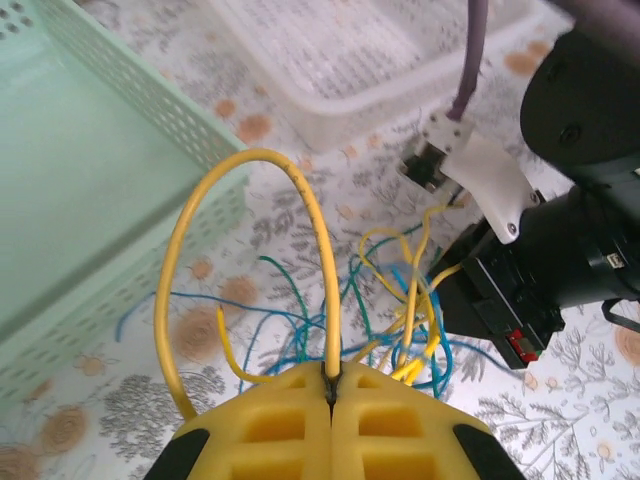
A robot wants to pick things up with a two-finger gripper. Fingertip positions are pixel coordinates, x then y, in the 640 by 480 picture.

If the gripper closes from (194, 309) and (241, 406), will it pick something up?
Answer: No

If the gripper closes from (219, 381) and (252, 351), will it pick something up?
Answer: Yes

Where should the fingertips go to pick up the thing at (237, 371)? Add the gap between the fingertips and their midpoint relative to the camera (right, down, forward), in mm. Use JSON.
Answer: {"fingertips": [[209, 360], [246, 339]], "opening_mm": 30, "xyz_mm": [-71, 81, 289]}

